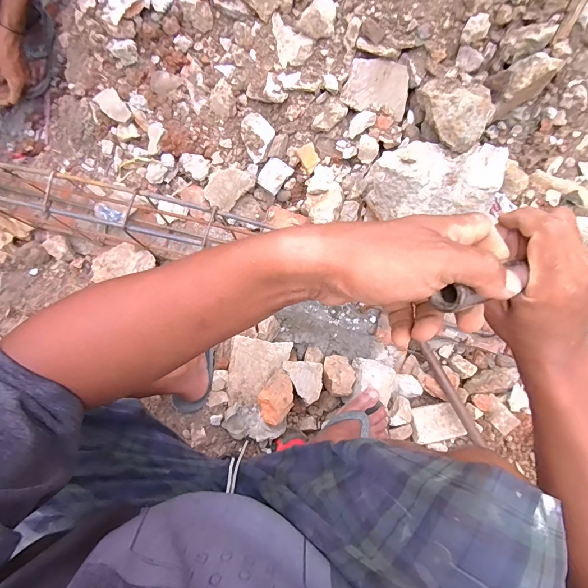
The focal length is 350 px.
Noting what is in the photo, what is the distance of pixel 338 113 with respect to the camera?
0.760 metres

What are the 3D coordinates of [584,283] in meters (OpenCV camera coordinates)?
(0.209, -0.008, 0.250)

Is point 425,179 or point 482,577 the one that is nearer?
point 482,577

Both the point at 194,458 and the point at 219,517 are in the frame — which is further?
the point at 194,458

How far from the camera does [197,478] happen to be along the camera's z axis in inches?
18.22

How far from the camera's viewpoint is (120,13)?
0.729 m

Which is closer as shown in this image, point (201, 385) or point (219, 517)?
point (219, 517)

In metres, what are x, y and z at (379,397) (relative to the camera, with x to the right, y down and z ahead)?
(0.168, 0.203, 0.685)

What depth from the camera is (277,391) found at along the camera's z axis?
653 millimetres

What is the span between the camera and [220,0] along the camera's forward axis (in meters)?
0.744

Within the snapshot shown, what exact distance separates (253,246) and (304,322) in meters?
0.568

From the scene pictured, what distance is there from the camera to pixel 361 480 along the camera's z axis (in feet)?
1.103

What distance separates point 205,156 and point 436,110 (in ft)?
1.678

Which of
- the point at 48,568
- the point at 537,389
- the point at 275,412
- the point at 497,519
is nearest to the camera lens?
the point at 48,568

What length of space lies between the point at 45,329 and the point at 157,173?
2.241ft

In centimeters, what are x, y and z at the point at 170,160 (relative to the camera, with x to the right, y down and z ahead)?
(-28.8, -31.3, 81.7)

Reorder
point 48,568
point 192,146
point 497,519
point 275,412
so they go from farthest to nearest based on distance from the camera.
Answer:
1. point 192,146
2. point 275,412
3. point 497,519
4. point 48,568

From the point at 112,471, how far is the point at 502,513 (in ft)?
1.261

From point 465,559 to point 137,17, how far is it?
100.3cm

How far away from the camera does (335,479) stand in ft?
1.198

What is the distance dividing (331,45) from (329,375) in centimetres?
68.3

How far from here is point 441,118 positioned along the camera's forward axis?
67.9 cm

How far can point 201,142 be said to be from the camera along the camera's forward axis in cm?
82.3
